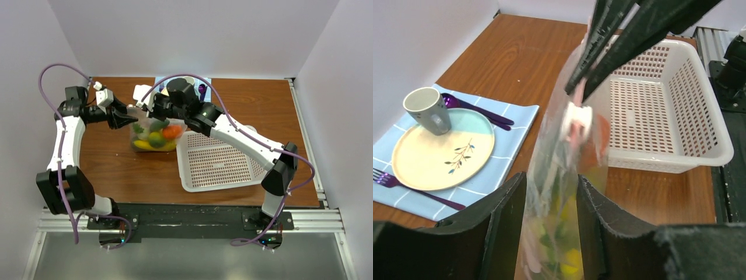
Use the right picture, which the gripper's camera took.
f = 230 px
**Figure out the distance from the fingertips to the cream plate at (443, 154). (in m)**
0.401

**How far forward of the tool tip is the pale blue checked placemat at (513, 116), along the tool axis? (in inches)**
12.7

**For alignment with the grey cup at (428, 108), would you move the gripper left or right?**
left

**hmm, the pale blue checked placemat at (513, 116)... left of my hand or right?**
left

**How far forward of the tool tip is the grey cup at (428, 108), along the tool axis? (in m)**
0.252

